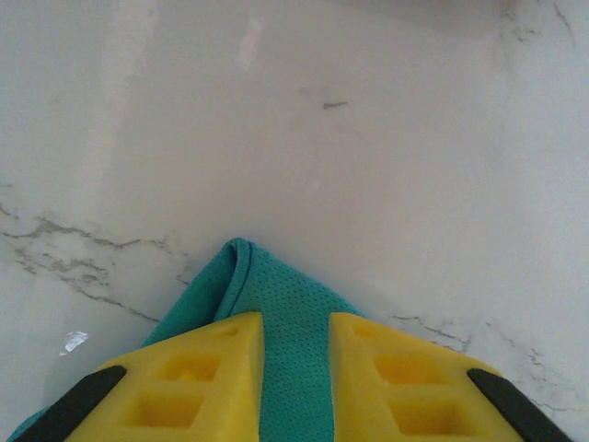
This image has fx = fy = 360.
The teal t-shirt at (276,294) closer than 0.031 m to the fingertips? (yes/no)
yes
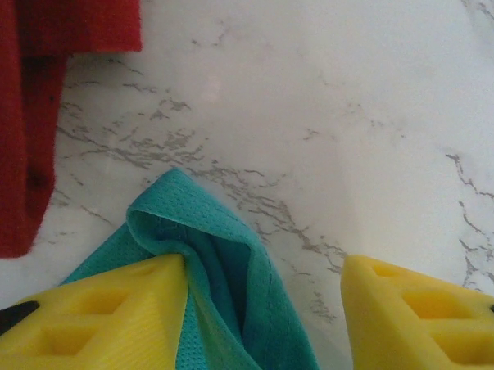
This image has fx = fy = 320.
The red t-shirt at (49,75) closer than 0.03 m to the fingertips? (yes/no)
no
